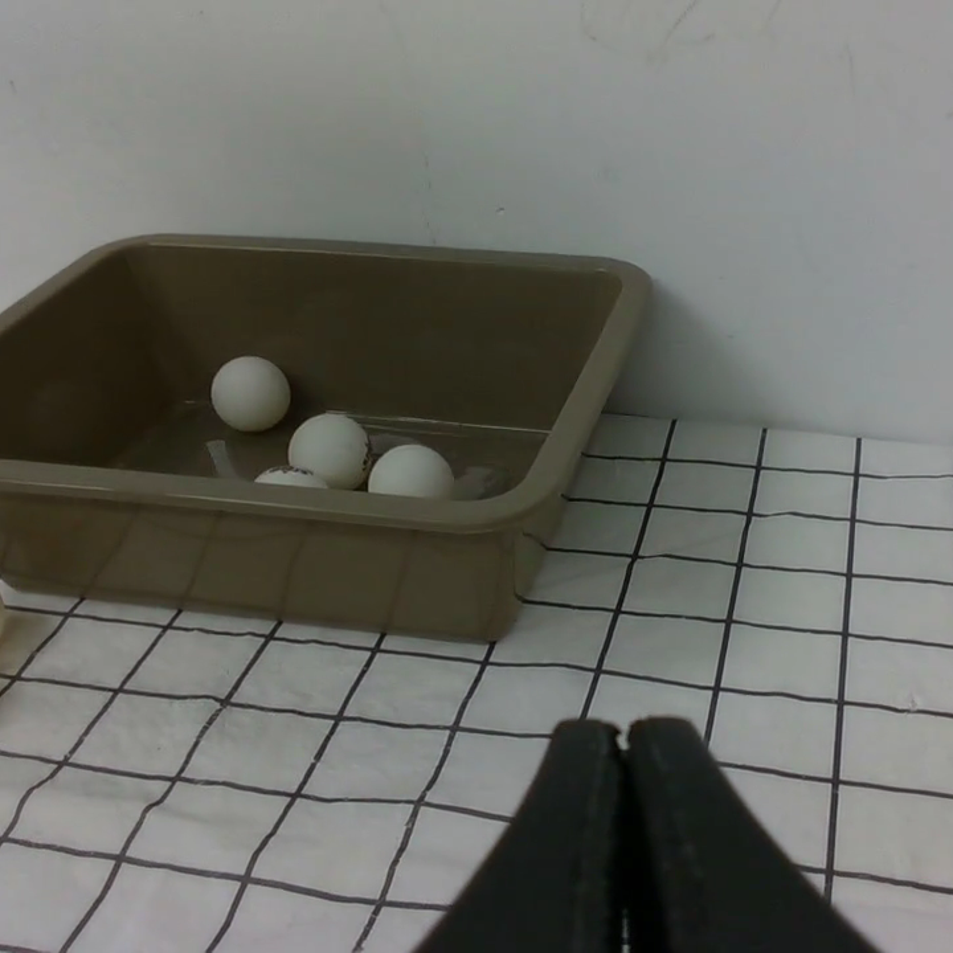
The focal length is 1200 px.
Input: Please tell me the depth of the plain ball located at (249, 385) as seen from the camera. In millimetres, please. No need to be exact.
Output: Around 637 mm.
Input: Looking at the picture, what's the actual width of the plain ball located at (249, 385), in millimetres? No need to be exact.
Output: Around 40 mm.
